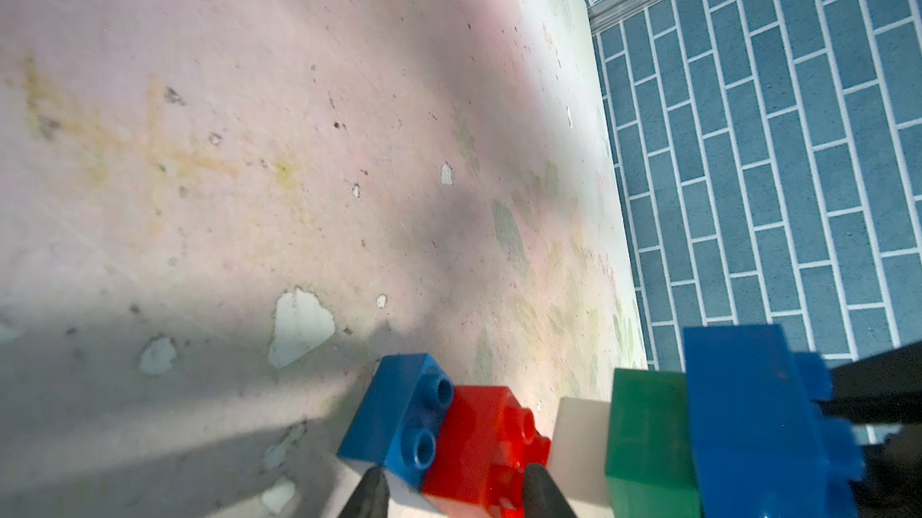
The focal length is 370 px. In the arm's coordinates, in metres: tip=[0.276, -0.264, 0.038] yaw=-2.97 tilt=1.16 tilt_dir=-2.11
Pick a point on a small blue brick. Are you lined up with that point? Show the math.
Small blue brick: at (398, 419)
Going straight down, the gripper lands at: (454, 470)
Offset right in the picture ≈ -0.009 m
Offset up in the picture ≈ 0.012 m
Picture right, in the arm's axes = (cos(yaw), sin(yaw)) = (cos(-2.97), sin(-2.97)) = (-0.985, -0.171)
Picture up, in the arm's axes = (-sin(yaw), cos(yaw)) = (0.171, -0.985)
Move = offset right · picture right + offset up · picture up = -0.009 · (-0.985, -0.171) + 0.012 · (0.171, -0.985) = (0.011, -0.010) m
New position = tip + move = (0.276, -0.264) + (0.011, -0.010) = (0.287, -0.274) m
Length of the move = √(0.011² + (-0.010)²) = 0.015 m
Lined up (within 0.02 m)? 0.015 < 0.02, so yes
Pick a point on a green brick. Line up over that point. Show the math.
Green brick: at (652, 478)
Going straight down, the gripper lands at: (454, 470)
Offset right in the picture ≈ 0.018 m
Offset up in the picture ≈ 0.000 m
Picture right, in the arm's axes = (cos(yaw), sin(yaw)) = (cos(-2.97), sin(-2.97)) = (-0.985, -0.171)
Picture up, in the arm's axes = (-sin(yaw), cos(yaw)) = (0.171, -0.985)
Move = offset right · picture right + offset up · picture up = 0.018 · (-0.985, -0.171) + 0.000 · (0.171, -0.985) = (-0.018, -0.003) m
New position = tip + move = (0.276, -0.264) + (-0.018, -0.003) = (0.258, -0.267) m
Length of the move = √((-0.018)² + (-0.003)²) = 0.018 m
Already lined up (within 0.02 m)? 0.018 < 0.02, so yes
